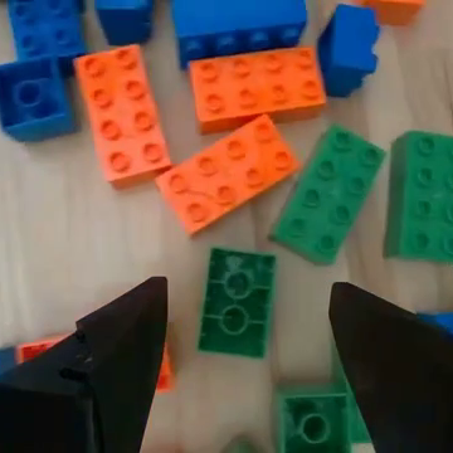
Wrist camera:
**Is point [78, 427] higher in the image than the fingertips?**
no

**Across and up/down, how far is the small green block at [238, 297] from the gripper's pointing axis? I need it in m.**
left 0.002; down 0.035

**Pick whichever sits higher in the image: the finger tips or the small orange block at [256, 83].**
the small orange block at [256, 83]

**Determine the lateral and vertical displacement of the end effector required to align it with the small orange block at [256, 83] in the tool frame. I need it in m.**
right 0.007; up 0.055

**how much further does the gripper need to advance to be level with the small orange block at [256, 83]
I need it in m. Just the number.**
0.112

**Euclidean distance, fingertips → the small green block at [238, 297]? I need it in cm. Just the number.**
7.5

